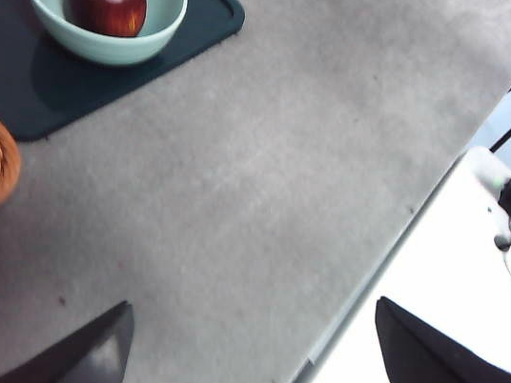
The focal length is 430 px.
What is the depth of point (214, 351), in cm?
30.7
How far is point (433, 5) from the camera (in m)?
0.591
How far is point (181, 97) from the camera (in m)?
0.384
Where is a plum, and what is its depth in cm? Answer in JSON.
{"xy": [107, 3], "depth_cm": 32.9}
